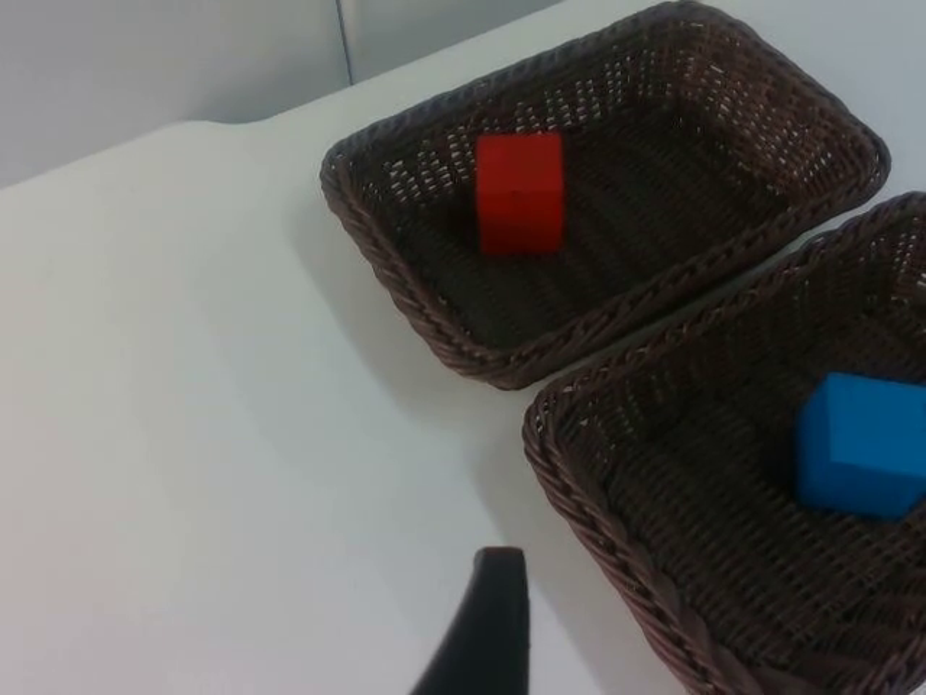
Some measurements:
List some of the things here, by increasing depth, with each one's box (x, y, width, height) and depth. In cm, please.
blue cube: [797, 374, 129, 146]; 41.4 cm
brown wicker basket: [524, 194, 402, 501]; 46.5 cm
red block: [476, 133, 88, 122]; 49.6 cm
brown wicker basket: [321, 1, 569, 387]; 57.9 cm

